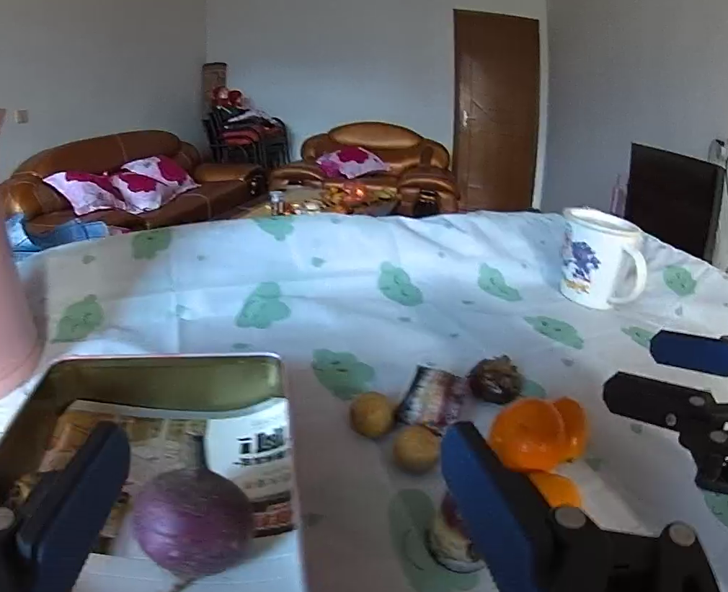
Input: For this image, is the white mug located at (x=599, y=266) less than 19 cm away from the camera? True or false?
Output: False.
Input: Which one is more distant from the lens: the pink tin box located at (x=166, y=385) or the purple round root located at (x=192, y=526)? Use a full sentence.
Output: For the pink tin box located at (x=166, y=385) versus the purple round root located at (x=192, y=526), the deeper object is the pink tin box.
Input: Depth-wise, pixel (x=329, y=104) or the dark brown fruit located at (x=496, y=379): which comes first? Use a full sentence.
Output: Of pixel (x=329, y=104) and the dark brown fruit located at (x=496, y=379), the camera is closer to the dark brown fruit located at (x=496, y=379).
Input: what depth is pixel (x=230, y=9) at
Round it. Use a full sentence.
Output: As far as I can tell, pixel (x=230, y=9) is 385 cm from the camera.
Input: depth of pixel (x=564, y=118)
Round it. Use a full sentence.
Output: Pixel (x=564, y=118) lies at roughly 351 cm from the camera.
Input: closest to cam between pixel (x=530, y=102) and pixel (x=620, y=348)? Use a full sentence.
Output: Weighing pixel (x=530, y=102) against pixel (x=620, y=348) for camera distance, the nearer is pixel (x=620, y=348).
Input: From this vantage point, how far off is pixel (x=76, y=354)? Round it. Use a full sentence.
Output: In this image, the depth of pixel (x=76, y=354) is roughly 30 cm.
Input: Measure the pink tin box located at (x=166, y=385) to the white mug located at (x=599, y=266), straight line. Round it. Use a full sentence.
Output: The white mug located at (x=599, y=266) lies at a distance from the pink tin box located at (x=166, y=385) of about 44 cm.
